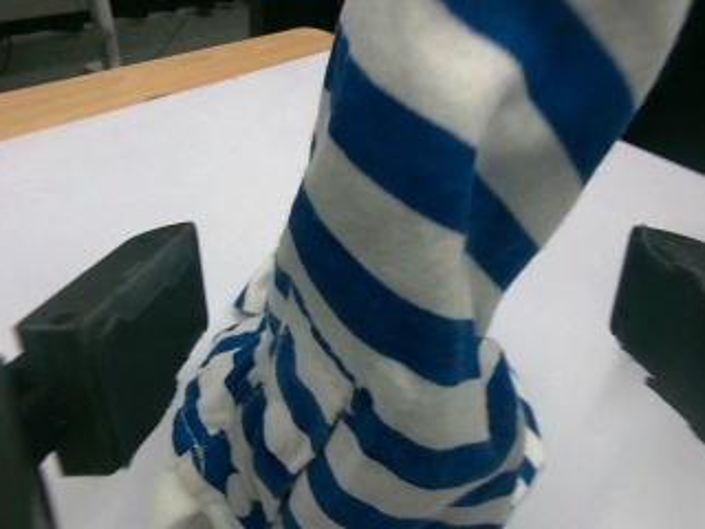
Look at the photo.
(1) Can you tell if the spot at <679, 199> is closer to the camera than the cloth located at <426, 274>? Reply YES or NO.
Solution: NO
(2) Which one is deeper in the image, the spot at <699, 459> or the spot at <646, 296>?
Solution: Looks like the spot at <699, 459>.
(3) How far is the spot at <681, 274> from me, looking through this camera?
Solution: The depth is 7.6 cm.
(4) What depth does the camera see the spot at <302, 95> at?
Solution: Maybe 40.3 cm.
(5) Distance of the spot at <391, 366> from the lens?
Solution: 7.0 cm or so.
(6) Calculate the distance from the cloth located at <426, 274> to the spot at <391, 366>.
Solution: My estimate is 1.6 cm.
